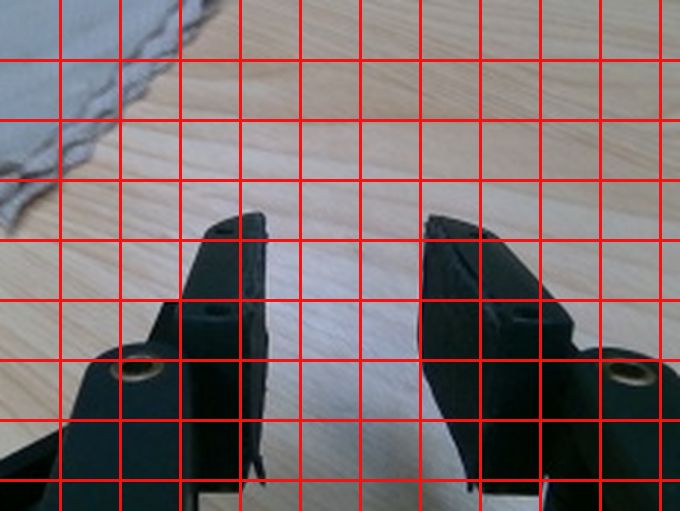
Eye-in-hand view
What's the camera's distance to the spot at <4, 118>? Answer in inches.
6.9 in
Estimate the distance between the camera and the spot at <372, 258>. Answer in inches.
5.8 in
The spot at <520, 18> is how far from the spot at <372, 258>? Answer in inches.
3.9 in
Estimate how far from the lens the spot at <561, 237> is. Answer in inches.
5.9 in
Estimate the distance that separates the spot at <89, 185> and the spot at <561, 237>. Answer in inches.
4.7 in
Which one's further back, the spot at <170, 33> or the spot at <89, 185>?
the spot at <170, 33>
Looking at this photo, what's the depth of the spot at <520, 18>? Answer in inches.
7.7 in
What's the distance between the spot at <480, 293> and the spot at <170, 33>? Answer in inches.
6.2 in
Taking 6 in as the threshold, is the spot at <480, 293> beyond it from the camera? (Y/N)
N
